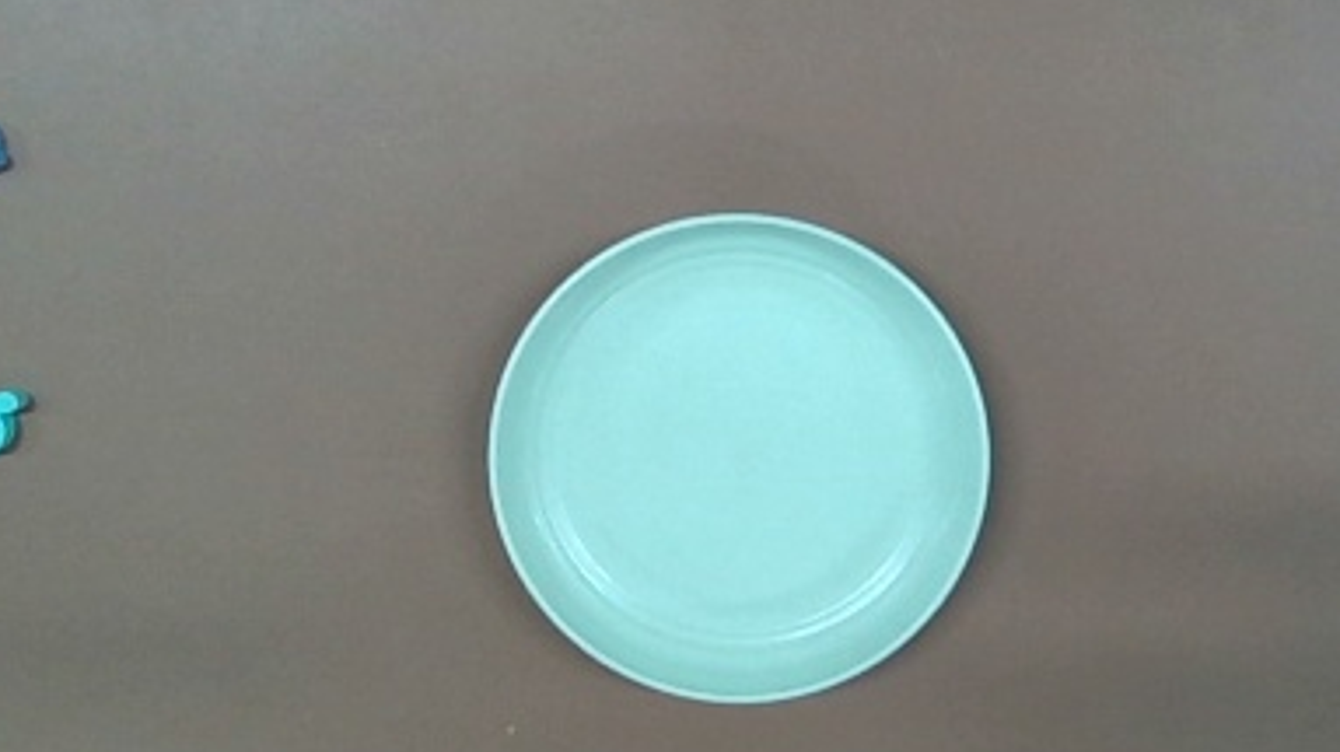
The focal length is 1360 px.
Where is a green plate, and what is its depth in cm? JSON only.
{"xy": [739, 456], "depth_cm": 55.8}
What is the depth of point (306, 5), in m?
0.537
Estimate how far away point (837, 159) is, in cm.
54.5
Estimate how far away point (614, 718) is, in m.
0.580
